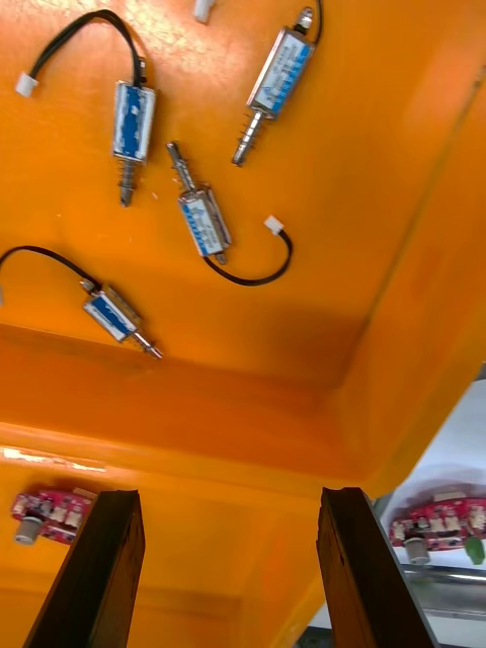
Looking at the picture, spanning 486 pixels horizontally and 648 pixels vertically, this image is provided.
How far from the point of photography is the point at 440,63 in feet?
0.536

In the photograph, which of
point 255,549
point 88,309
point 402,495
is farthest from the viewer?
point 255,549

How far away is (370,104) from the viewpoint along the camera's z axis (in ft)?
0.562

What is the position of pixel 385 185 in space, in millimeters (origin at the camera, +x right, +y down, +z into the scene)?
(72, -61, 188)

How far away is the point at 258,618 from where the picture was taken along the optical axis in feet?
1.059

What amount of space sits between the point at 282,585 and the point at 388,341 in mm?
209

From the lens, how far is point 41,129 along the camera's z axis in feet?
0.581

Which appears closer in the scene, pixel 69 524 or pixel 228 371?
pixel 228 371

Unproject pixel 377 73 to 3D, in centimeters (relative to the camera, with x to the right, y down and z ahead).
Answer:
(6.0, -10.1, 16.5)

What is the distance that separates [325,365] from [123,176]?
15.2 cm

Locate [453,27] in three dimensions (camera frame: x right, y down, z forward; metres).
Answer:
(0.088, -0.115, 0.158)

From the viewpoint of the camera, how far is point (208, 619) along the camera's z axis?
0.387 meters

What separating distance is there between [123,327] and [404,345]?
14.2cm

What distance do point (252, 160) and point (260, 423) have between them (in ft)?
0.457

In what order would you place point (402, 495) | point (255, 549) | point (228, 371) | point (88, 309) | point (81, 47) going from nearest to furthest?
point (81, 47) < point (88, 309) < point (228, 371) < point (402, 495) < point (255, 549)

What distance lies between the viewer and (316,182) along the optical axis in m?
0.187

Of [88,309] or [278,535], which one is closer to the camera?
[88,309]

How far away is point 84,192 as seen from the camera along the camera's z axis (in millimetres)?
191

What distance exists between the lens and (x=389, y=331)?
7.78 inches

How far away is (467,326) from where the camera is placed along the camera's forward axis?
5.88 inches

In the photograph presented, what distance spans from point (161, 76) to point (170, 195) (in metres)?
0.050

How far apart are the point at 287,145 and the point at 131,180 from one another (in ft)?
0.238
